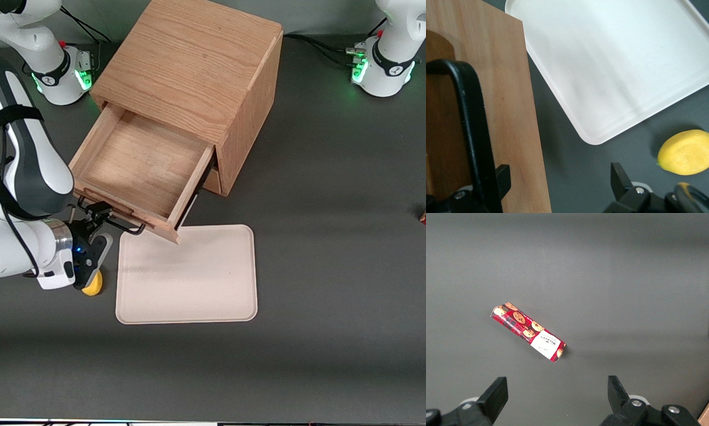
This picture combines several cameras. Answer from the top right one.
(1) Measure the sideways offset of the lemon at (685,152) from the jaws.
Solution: 17.8 centimetres right.
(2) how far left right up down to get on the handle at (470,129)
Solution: 4.6 centimetres left and 4.8 centimetres up in the gripper's frame.
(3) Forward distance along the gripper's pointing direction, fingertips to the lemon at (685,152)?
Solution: That'd be 9.0 centimetres.
